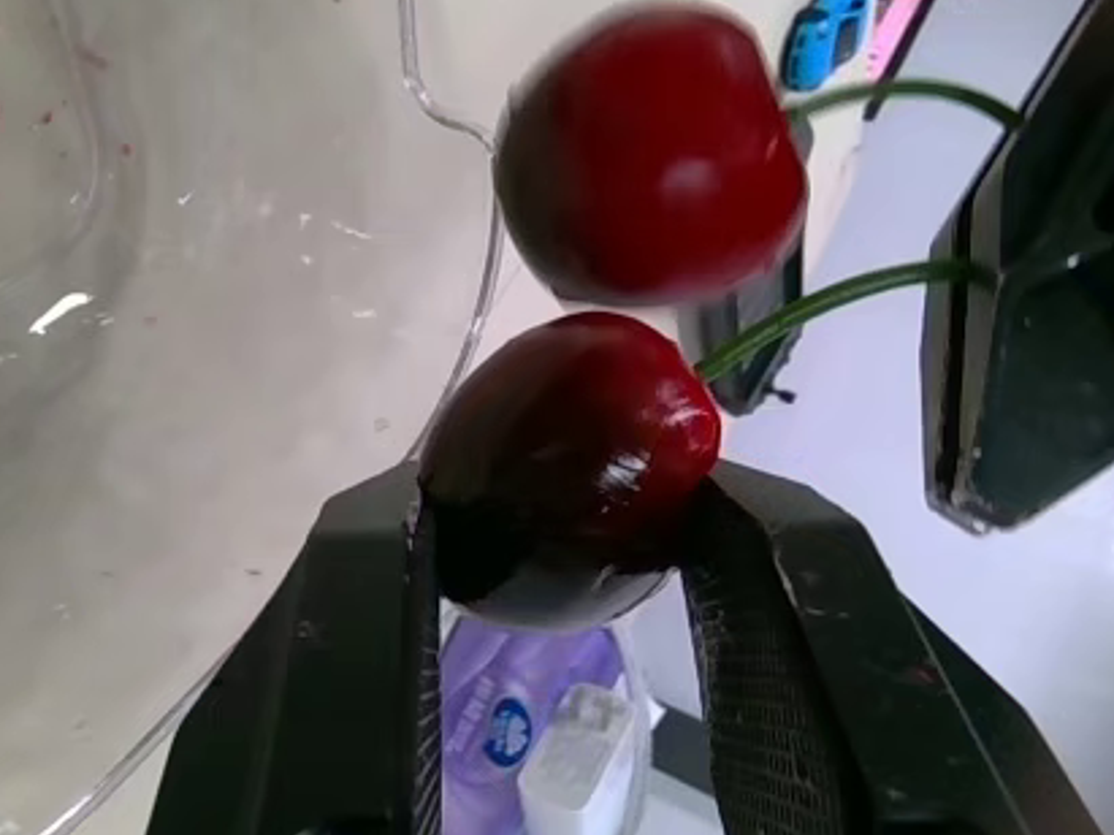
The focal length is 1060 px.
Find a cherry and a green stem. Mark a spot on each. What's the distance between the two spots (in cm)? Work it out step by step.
Cherry: pixel (651, 172), depth ≈ 9.0 cm
Green stem: pixel (933, 269), depth ≈ 9.6 cm
Offset in the image plane ≈ 2.8 cm
Depth offset = 9.6 - 9.0 = 0.6 cm
Straight-line distance = √(offset in the image plane² + depth offset²) = √(2.8² + 0.6²) = 2.9 cm
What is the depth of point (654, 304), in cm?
10.0
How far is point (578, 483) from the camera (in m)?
0.089
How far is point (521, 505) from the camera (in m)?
0.091
